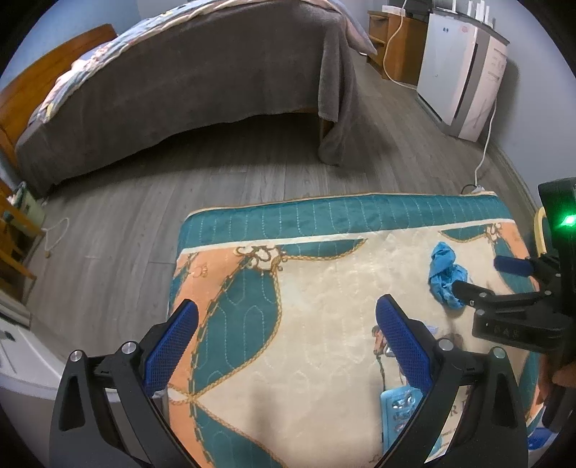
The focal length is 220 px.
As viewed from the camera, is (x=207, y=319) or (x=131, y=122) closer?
(x=207, y=319)

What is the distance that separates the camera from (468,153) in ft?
2.21

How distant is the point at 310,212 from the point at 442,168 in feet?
2.22

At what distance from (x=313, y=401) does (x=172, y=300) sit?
0.18 metres

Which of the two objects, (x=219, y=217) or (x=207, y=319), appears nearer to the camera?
(x=207, y=319)

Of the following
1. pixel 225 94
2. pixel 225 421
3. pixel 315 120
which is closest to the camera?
pixel 225 421

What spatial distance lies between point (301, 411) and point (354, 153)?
69.3cm

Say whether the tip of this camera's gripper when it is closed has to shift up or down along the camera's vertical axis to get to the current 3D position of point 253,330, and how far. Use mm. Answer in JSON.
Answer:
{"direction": "down", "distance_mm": 53}

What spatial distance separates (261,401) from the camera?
0.528 feet

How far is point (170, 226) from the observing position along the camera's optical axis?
0.56 meters

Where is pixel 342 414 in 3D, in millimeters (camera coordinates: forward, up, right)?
(151, -161, 49)

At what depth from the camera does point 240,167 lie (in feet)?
2.14

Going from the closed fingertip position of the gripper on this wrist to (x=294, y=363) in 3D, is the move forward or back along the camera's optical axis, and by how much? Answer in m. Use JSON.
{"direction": "forward", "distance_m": 0.050}

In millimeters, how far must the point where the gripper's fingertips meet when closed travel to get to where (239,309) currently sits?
97

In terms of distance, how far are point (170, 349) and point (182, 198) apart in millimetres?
617

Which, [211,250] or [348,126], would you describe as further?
[348,126]

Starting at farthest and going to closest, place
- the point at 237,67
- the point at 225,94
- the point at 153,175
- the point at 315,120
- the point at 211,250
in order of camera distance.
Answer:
the point at 315,120 → the point at 153,175 → the point at 225,94 → the point at 237,67 → the point at 211,250

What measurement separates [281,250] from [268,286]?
0.04 metres

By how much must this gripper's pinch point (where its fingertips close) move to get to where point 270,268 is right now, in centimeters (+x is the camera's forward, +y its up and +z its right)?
(9.3, 0.4, -1.8)

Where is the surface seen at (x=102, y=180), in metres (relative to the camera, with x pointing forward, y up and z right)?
(0.718, 0.263, -0.848)

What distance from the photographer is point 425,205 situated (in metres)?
0.24

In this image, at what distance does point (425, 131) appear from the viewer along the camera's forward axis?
2.427ft

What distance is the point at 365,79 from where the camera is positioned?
3.449ft

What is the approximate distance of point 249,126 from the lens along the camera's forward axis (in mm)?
772

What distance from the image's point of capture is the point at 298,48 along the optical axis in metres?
0.38

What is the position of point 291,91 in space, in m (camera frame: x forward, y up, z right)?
(0.482, 0.376, 0.007)

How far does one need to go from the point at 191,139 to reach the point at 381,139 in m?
0.73
